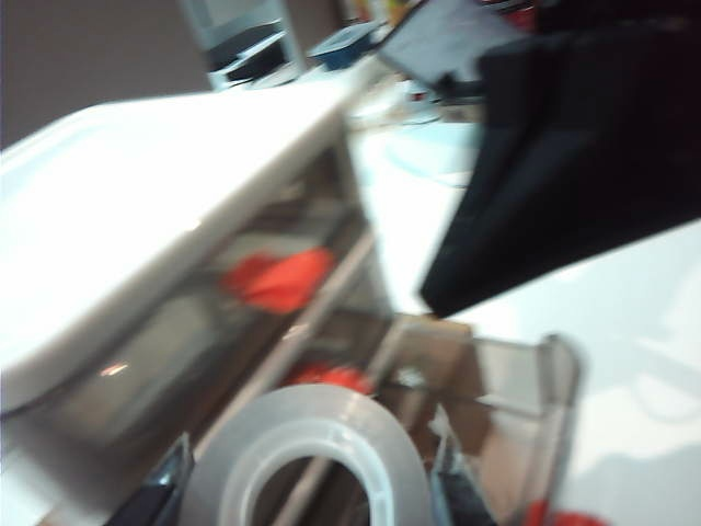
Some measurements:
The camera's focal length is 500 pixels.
what's the gap in depth from the point at (456, 476) to the point at (176, 242)
No need to be exact.
3 cm
Which is at a greater distance from the camera, the point at (72, 317) or the point at (600, 365)?
the point at (600, 365)
what is distance of the point at (252, 479) to the camera
No need to be exact.
10 cm
Work out how far the point at (616, 279) is from the camera's viewpoint. No need to be exact.
39 cm
